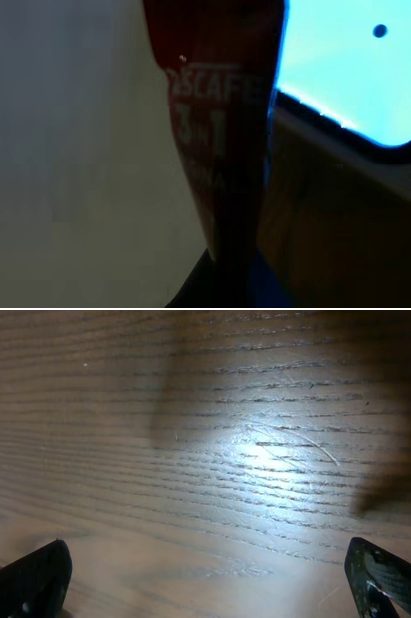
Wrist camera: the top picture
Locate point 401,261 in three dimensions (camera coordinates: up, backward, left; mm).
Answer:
(-62, -160, -113)

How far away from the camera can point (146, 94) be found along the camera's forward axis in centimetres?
17.9

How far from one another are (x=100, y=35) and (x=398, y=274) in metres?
0.208

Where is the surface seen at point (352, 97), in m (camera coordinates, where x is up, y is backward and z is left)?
(0.021, -0.104, -0.054)

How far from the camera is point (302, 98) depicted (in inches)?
4.47

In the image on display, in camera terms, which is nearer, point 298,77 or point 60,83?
point 298,77

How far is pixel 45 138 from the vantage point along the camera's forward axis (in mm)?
170

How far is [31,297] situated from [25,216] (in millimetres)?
108

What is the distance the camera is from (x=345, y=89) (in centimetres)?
10.5

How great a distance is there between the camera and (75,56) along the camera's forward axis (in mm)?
149

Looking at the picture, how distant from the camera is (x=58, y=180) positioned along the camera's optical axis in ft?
0.625

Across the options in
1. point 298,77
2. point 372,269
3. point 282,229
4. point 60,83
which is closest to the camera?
point 298,77

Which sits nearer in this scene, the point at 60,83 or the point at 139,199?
the point at 60,83

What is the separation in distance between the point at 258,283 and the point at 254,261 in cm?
1.1

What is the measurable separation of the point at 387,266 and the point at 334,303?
2.19 inches

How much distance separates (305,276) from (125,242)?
0.504 ft

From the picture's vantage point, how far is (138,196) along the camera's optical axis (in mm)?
232

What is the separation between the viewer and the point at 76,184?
0.650 ft

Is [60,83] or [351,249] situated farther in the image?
[351,249]

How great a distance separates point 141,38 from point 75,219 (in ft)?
0.454

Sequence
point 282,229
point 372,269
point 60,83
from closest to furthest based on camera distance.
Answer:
point 60,83, point 372,269, point 282,229

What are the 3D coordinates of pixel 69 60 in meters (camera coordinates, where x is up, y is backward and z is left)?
(0.046, -0.149, 0.066)

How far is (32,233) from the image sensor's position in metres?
0.214
